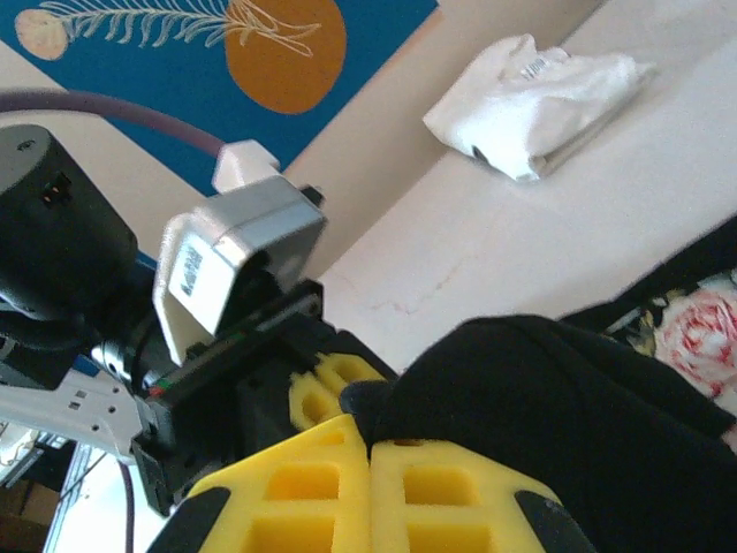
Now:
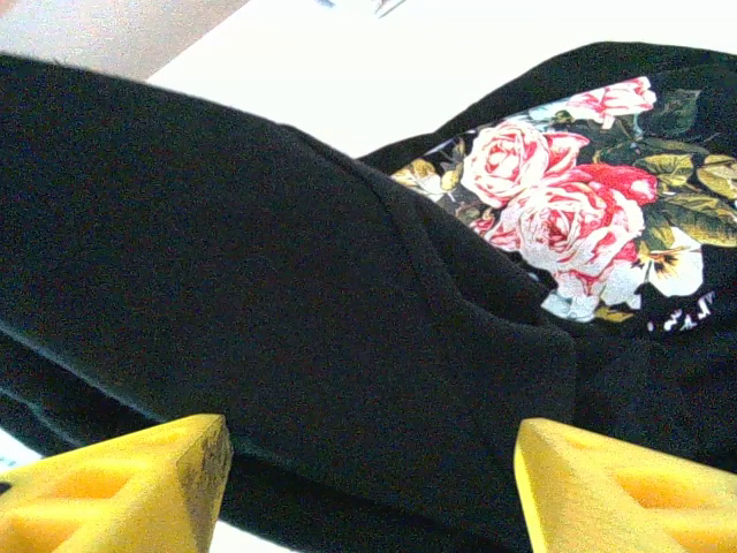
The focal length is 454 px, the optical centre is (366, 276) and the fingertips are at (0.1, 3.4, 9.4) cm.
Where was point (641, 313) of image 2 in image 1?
out of view
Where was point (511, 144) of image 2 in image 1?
[714, 317]
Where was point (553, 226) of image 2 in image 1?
out of view
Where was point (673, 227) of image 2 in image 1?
out of view
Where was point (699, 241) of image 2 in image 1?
out of view
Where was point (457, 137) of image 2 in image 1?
[642, 308]
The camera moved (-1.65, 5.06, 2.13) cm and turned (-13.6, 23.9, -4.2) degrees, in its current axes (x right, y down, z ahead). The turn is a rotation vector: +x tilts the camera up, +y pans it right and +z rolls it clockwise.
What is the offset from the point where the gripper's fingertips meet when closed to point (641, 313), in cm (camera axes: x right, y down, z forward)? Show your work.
In image 1: out of view, so can't triangulate
Depth: about 21.8 cm
Right of the camera: about 13.4 cm
Down from the camera: about 1.8 cm
Offset = (right, down, depth) - fingertips = (13.4, 1.8, 21.8) - (0.1, 3.4, 9.4) = (13.3, -1.6, 12.4) cm
Between the fingers? no
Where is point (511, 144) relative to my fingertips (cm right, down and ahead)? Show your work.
In image 1: (714, 317)
Lens distortion: small
Without the rotation = (714, 317) rotated by (13.6, -23.9, 4.2) degrees = (476, 224)
Parallax in y = 224 - 144 = 80 px
Pixels from centre = 224 - 276 = -52 px
Depth = (focal length * move down - pixels from centre * move ahead) / parallax = (454 * 5.06 - (-52) * 2.13) / 80 = (2297.24 - (-110.76)) / 80 = 2408 / 80 = 30.1 cm
Right of the camera = (x - centre x) * depth / focal length = (511 - 366) * 30.1 / 454 = 9.6 cm
Down from the camera = (y - centre y) * depth / focal length = (144 - 276) * 30.1 / 454 = -8.8 cm
Offset = (right, down, depth) - fingertips = (9.6, -8.8, 30.1) - (0.1, 3.4, 9.4) = (9.5, -12.2, 20.7) cm
Between the fingers? no
